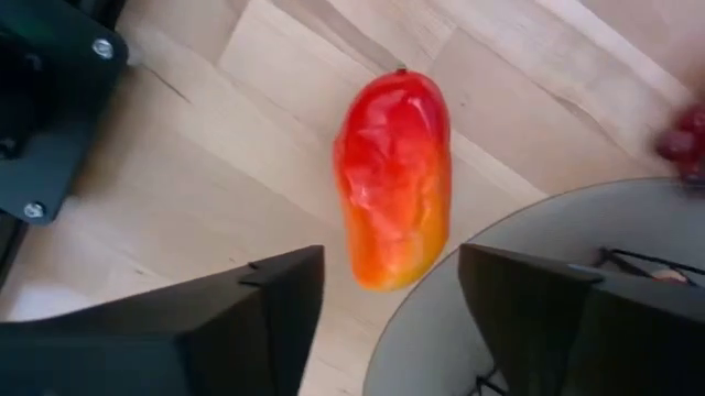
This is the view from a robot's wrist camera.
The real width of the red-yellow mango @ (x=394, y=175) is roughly 6 centimetres.
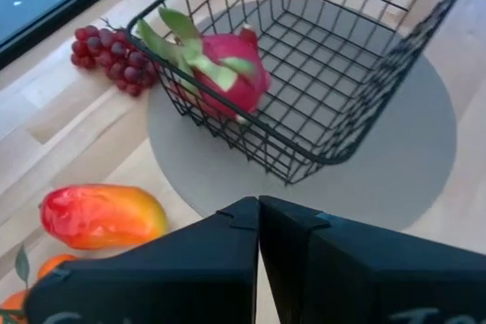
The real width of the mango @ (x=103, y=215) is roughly 6 centimetres.
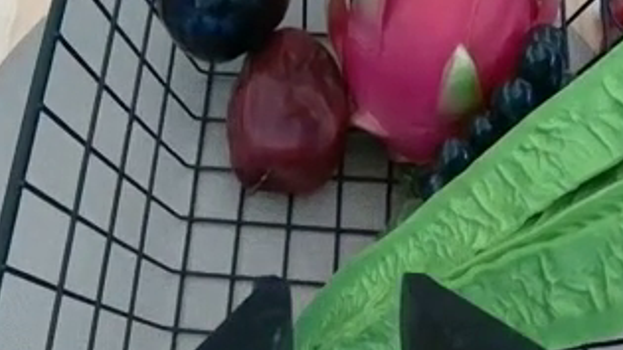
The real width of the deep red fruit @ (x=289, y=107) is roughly 6 centimetres.
